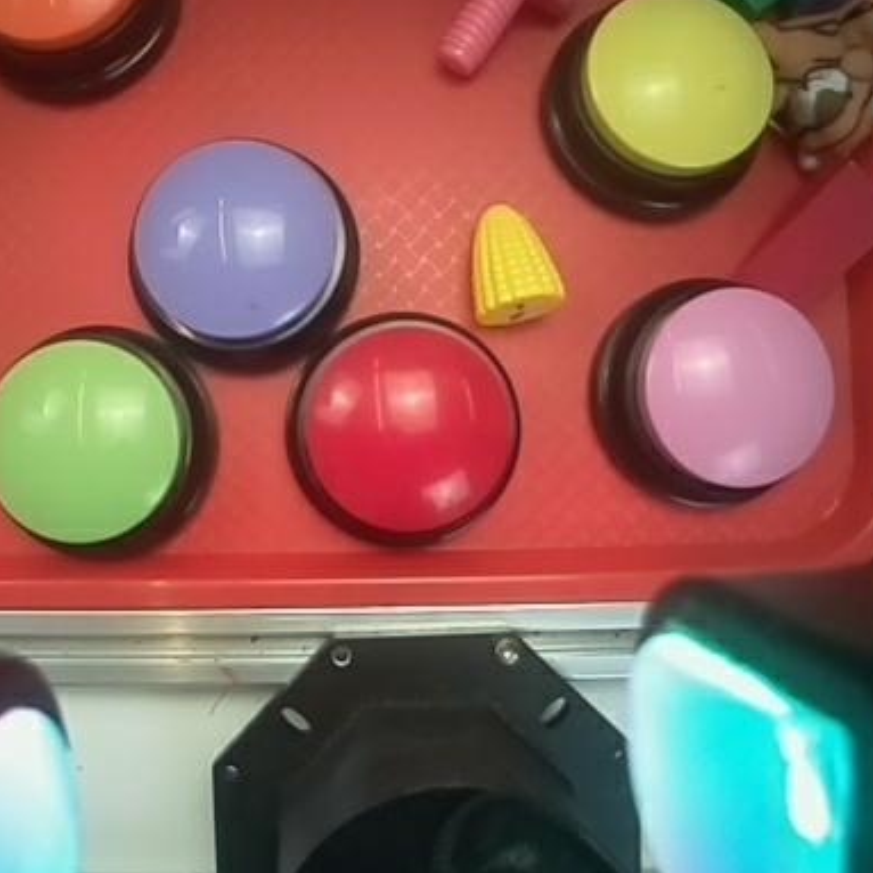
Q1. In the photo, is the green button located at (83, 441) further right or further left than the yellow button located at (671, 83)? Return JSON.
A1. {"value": "left"}

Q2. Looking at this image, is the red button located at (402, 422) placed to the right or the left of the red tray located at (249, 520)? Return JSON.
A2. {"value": "right"}

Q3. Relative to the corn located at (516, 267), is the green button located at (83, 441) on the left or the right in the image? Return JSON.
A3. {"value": "left"}

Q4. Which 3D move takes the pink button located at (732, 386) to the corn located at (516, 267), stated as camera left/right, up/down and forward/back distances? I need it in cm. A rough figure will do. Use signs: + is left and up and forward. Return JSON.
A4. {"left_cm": 8, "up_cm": 4, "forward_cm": 0}

